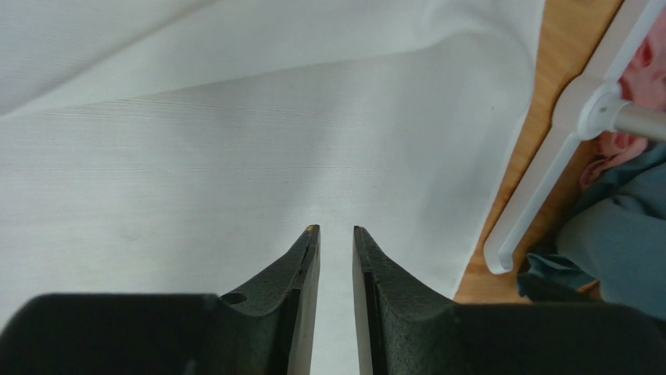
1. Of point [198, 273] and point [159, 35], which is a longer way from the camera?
Point [198, 273].
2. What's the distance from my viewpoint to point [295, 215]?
9.8 inches.
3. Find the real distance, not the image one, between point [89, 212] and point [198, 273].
3.1 inches.
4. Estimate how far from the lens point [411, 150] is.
10.6 inches.
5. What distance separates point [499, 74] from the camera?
10.8 inches.
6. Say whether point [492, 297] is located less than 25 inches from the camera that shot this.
Yes.
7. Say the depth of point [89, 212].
7.3 inches.
